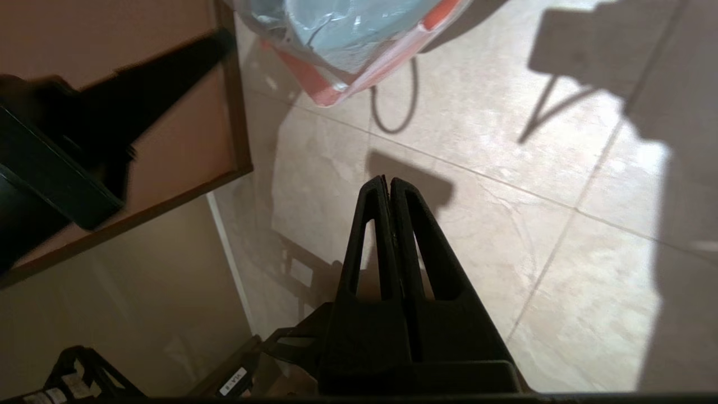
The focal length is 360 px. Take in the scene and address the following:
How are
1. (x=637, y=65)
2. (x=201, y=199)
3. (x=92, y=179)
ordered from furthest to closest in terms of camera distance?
(x=201, y=199)
(x=637, y=65)
(x=92, y=179)

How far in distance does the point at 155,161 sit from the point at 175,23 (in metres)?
0.23

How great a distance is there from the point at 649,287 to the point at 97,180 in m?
0.54

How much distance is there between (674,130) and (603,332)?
0.926 ft

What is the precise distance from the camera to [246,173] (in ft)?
2.66

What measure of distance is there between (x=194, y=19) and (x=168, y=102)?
54.8 centimetres

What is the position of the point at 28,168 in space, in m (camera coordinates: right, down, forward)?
(-0.101, -0.010, 0.108)

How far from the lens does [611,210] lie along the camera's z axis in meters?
0.42

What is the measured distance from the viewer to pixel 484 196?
19.85 inches

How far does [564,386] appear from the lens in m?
0.58

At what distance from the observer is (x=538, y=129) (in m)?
0.43

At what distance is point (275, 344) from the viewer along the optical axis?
0.61 meters

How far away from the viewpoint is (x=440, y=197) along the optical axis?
54.8 centimetres

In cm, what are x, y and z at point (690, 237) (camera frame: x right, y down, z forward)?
(35.1, 3.7, 38.1)

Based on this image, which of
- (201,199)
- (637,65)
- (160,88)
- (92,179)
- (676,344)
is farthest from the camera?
(201,199)

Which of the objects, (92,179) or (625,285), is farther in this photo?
(625,285)

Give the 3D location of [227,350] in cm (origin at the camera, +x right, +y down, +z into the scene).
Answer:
(-46.7, 51.4, 124.4)

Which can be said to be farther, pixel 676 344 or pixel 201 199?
pixel 201 199

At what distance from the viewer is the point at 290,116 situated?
0.66 meters

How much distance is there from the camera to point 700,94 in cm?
32.9

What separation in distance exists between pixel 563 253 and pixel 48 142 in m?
0.52

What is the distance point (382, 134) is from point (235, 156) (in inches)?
14.68

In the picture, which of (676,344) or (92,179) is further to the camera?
(676,344)
